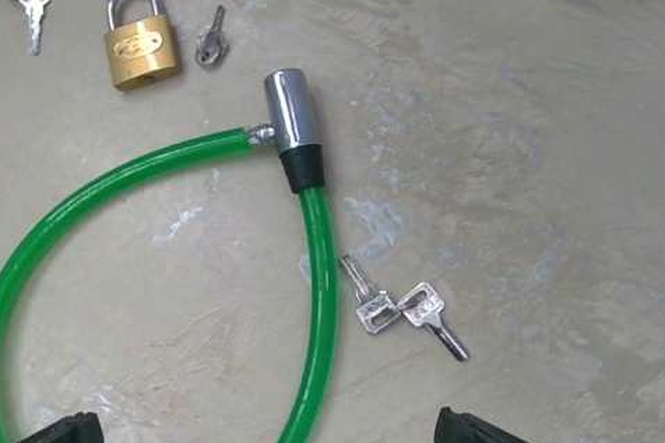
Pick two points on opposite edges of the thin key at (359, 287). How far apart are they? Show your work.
Real span ≈ 3.9 cm
Opposite edges: (340, 260), (387, 326)
Span in pixels = √((387 − 340)² + (326 − 260)²) = 81 px
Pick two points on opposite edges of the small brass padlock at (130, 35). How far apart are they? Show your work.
Real span ≈ 3.7 cm
Opposite edges: (105, 40), (171, 27)
Span in pixels = √((171 − 105)² + (40 − 27)²) = 67 px
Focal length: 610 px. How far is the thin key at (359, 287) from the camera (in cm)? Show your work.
Distance from the camera = focal length × real span / span in pixels = 610 × 3.9 / 81 = 29.4 cm
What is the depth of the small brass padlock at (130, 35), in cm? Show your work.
Distance from the camera = focal length × real span / span in pixels = 610 × 3.7 / 67 = 33.7 cm
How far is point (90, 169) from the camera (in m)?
0.333
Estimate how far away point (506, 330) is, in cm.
28.3
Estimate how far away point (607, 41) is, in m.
0.285
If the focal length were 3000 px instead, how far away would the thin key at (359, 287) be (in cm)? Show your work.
Distance from the camera = focal length × real span / span in pixels = 3000 × 3.9 / 81 = 144.4 cm
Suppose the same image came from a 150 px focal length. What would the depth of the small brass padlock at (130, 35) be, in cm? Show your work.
Distance from the camera = focal length × real span / span in pixels = 150 × 3.7 / 67 = 8.3 cm
